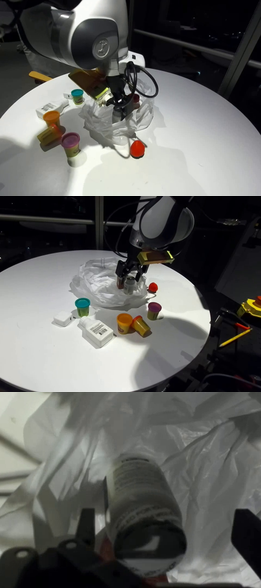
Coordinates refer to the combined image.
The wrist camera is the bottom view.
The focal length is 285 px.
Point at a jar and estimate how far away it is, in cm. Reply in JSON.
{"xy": [144, 498], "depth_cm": 15.7}
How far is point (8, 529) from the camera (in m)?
0.154
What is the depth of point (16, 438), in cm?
20.8
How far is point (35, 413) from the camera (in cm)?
19.9
